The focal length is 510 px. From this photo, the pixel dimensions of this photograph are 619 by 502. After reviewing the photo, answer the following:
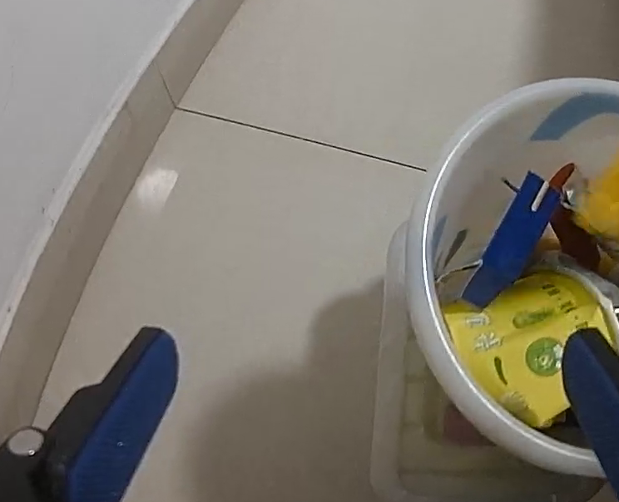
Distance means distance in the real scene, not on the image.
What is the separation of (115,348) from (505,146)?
0.425m

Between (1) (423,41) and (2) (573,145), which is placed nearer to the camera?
(2) (573,145)

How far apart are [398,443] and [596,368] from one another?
271 mm

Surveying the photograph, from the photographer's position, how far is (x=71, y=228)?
47.8 cm

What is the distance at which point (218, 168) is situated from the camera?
1.861 ft

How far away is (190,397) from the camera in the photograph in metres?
0.477

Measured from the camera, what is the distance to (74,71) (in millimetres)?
425

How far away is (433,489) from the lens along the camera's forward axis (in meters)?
0.320

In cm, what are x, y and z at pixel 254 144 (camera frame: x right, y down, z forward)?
(-6.5, -12.1, 57.6)

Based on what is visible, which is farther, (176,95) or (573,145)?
(176,95)

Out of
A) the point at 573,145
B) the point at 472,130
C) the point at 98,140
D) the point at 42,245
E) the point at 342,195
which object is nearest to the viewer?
the point at 472,130

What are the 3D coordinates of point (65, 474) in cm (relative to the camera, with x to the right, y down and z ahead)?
(-3.8, 3.5, 6.8)

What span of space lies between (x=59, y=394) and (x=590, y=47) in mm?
804

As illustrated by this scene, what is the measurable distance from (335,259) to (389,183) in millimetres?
105

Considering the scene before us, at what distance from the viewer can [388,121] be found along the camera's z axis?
57.6cm

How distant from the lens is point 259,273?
0.519 metres

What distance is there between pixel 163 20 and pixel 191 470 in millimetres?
479

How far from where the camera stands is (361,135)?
1.875 feet

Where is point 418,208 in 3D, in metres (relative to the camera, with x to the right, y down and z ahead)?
(0.045, -0.017, 0.205)

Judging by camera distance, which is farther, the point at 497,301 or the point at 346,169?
the point at 346,169

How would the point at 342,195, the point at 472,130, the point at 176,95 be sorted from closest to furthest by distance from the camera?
1. the point at 472,130
2. the point at 342,195
3. the point at 176,95

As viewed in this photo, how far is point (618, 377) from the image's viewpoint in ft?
0.267

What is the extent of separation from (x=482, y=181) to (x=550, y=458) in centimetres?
14.9
